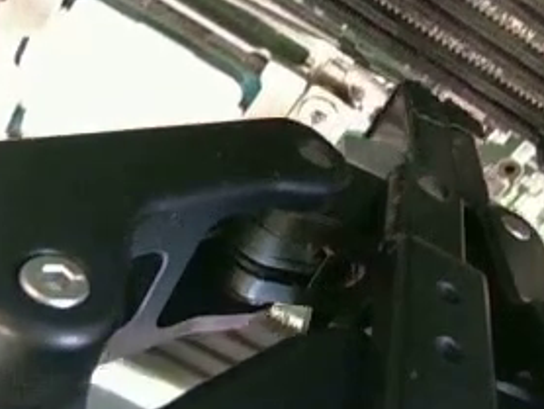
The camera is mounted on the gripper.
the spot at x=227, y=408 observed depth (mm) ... 73
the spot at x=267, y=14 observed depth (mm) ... 158
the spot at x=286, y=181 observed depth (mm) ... 103
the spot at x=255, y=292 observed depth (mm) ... 108
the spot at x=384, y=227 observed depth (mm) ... 107
